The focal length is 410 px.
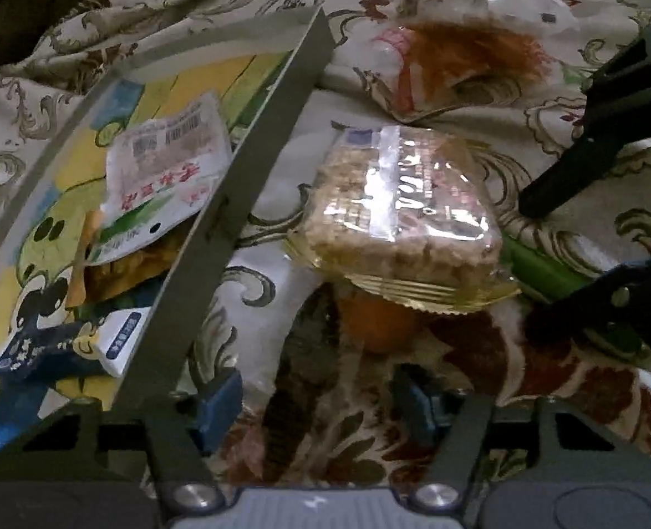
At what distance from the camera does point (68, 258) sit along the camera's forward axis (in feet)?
0.844

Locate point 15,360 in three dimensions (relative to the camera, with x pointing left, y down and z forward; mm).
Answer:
(206, 62, 212)

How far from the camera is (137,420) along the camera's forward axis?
8.3cm

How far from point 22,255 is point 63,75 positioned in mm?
337

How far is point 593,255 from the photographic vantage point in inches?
6.13

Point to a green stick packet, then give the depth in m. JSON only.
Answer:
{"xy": [542, 272], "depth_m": 0.155}

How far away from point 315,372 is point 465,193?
0.299 ft

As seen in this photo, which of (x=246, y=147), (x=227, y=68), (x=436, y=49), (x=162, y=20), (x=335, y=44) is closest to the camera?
(x=246, y=147)

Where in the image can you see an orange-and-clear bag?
(468, 53)

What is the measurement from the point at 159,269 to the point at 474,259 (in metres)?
0.152

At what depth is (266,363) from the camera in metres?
0.166

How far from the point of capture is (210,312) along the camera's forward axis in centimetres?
18.3

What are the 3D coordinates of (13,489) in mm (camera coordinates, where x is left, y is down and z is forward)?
(52, 37, 46)

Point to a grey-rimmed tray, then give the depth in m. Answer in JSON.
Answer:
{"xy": [223, 202], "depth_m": 0.185}

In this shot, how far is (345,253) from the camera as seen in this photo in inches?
5.46

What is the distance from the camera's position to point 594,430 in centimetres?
7.4

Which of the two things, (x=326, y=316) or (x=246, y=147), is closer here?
(x=326, y=316)

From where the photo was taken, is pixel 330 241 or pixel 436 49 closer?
pixel 330 241

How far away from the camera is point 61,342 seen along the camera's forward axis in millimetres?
189

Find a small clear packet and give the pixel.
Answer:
(405,215)

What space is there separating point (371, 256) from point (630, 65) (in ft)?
0.470
